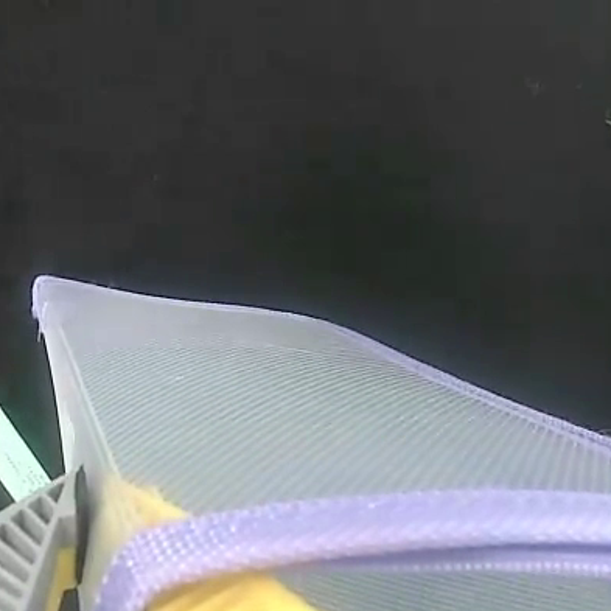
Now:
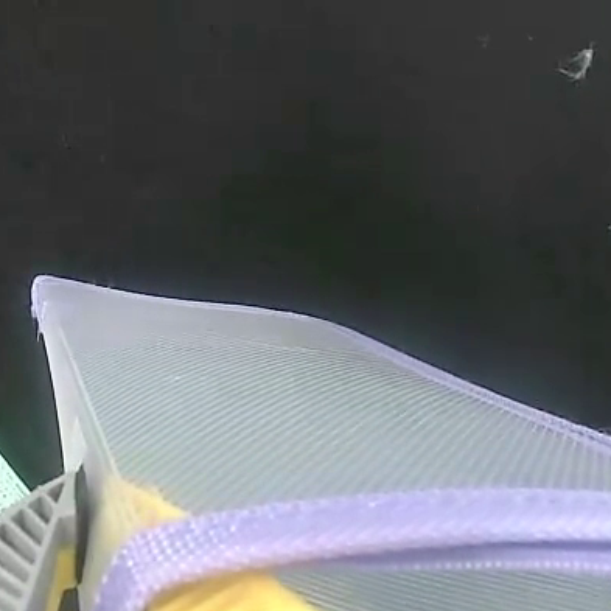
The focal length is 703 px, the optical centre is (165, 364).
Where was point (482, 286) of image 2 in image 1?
[519, 327]
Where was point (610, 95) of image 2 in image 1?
out of view
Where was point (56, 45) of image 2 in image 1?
[118, 65]
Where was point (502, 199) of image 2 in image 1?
[543, 243]
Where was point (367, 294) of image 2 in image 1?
[405, 328]
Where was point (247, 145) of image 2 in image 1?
[297, 174]
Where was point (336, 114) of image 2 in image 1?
[385, 149]
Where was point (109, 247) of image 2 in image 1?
[156, 266]
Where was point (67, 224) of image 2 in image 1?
[117, 240]
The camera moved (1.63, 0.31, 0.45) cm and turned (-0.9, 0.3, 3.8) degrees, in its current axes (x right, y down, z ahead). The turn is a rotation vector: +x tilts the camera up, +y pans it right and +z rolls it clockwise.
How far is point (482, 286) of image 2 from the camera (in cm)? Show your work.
In image 1: (519, 327)
Lens distortion: small
With the camera's turn undone = (519, 327) rotated by (0.9, -0.3, -3.8) degrees = (511, 293)
Disparity in x = 511 - 482 = 29 px
Pixels from centre = 511 - 165 = 346 px
Depth = (focal length × move right - pixels from centre × move ahead) / disparity = (703 × 1.63 - 346 × 0.45) / 29 = (1145.89 - 155.7) / 29 = 990.19 / 29 = 34.1 cm
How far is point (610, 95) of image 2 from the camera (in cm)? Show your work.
In image 1: out of view, so can't triangulate
Depth by eye ≈ 36.9 cm
